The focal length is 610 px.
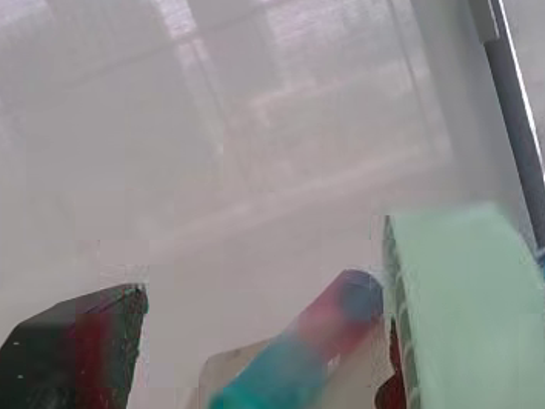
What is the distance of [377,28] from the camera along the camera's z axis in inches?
29.22

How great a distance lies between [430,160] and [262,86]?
231mm

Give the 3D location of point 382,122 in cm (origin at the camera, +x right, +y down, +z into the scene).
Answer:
(13.9, -10.3, 76.5)

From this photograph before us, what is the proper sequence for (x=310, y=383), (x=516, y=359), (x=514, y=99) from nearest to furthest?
(x=516, y=359) < (x=310, y=383) < (x=514, y=99)

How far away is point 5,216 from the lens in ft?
2.712

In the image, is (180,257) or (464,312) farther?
(180,257)

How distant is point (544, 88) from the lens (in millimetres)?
742

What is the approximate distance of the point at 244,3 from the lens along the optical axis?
2.460 feet

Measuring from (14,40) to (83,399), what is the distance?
79.7 centimetres

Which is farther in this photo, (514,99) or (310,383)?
(514,99)

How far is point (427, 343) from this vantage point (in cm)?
7.9

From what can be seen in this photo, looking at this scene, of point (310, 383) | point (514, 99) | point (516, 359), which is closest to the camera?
point (516, 359)

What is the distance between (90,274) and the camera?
0.830 m

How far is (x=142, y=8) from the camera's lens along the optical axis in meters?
0.761

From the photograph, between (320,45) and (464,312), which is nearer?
(464,312)

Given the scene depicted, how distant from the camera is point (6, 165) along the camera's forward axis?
2.670 ft

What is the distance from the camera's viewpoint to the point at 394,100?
759 mm

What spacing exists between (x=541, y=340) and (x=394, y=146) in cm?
70.4

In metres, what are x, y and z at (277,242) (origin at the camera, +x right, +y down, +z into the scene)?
(0.008, 0.050, 0.803)

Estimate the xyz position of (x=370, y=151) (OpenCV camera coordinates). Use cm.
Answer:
(12.5, -6.7, 77.5)

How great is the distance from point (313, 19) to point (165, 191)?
0.930 ft

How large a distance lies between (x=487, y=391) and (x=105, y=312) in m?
0.054
